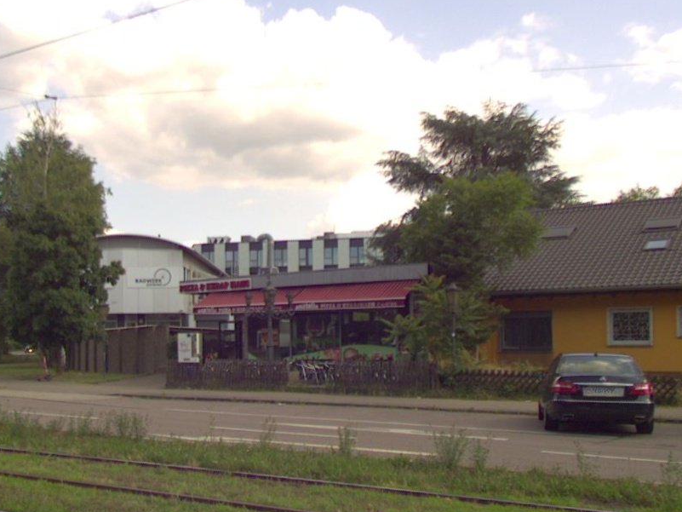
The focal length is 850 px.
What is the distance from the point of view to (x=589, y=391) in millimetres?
14857

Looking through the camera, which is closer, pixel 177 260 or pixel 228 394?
pixel 228 394

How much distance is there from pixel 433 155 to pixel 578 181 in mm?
11335

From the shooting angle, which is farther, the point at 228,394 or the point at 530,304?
the point at 530,304

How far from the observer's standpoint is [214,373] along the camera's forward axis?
1210 inches

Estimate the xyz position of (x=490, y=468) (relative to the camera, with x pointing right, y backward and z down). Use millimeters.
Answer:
(1575, -9204, 2210)

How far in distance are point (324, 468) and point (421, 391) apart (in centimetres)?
1564

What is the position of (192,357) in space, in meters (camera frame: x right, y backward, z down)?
(-5.23, -29.49, 3.48)

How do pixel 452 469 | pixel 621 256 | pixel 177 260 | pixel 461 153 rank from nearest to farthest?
pixel 452 469 < pixel 621 256 < pixel 461 153 < pixel 177 260

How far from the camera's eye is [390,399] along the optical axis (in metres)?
25.5

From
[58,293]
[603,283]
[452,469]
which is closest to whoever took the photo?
[452,469]

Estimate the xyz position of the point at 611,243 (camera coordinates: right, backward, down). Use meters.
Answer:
(10.18, -34.09, -0.41)

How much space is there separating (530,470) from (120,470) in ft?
16.4

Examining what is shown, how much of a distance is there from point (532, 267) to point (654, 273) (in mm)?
4641

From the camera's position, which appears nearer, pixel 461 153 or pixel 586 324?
pixel 586 324

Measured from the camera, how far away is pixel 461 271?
28560 millimetres

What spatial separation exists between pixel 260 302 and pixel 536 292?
1000 cm

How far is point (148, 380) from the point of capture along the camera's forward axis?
3605cm

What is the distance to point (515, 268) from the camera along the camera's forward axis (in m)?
33.5

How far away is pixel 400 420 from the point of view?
752 inches

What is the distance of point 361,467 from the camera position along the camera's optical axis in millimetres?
9645

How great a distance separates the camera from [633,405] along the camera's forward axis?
49.6 feet

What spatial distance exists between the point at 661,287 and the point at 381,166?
36.1m
